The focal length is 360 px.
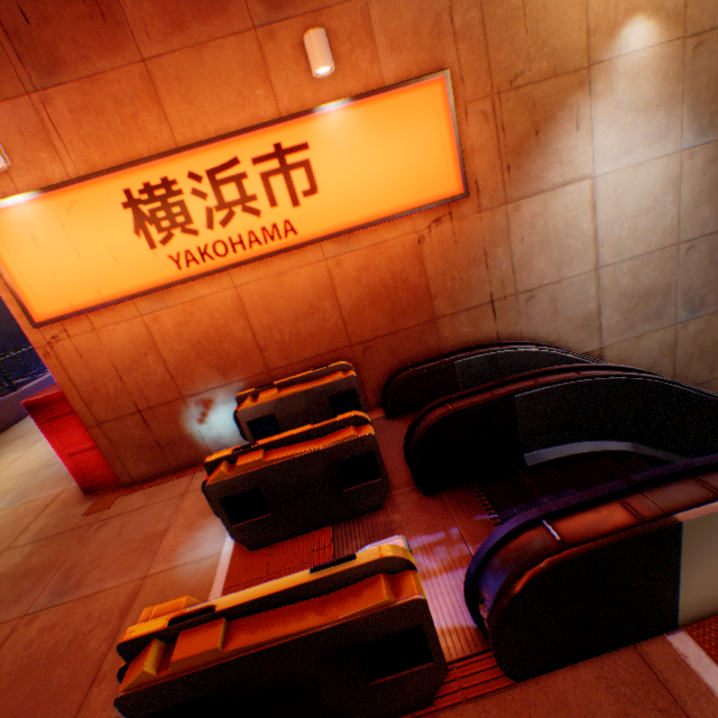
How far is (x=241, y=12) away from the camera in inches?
181

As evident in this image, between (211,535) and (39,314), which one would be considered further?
(39,314)

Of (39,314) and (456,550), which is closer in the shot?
(456,550)

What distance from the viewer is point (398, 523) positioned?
405cm

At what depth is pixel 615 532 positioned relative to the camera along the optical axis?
2277 mm

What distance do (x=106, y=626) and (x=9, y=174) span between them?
19.1 ft

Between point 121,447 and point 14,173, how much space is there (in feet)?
14.2

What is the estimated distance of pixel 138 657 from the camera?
7.45 feet

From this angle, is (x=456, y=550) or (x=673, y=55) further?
(x=673, y=55)

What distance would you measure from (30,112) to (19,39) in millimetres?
773

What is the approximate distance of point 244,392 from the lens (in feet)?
19.0

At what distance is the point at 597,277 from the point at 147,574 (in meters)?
8.19

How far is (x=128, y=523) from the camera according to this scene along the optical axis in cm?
552

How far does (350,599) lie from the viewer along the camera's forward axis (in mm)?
2244

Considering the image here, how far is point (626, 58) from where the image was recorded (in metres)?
5.29

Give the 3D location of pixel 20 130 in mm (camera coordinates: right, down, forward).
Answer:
(-4424, -2986, 4695)

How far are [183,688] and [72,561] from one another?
13.9 feet

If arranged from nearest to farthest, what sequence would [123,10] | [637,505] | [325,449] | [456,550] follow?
1. [637,505]
2. [456,550]
3. [325,449]
4. [123,10]

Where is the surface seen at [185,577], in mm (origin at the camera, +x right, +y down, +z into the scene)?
(-2037, 2564, 4219)

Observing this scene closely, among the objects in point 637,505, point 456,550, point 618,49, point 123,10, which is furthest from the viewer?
point 618,49

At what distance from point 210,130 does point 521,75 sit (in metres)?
4.50

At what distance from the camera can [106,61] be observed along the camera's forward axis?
15.0 ft

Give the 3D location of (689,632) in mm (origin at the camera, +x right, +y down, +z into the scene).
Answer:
(2295, 1898, 2494)
